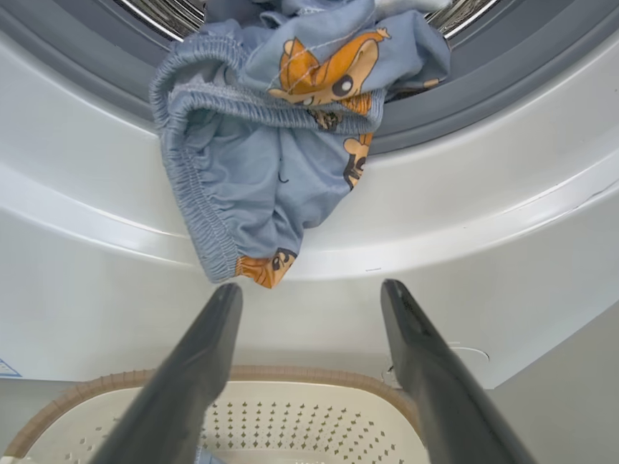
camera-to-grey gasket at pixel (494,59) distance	6.2 inches
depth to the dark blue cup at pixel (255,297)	not visible
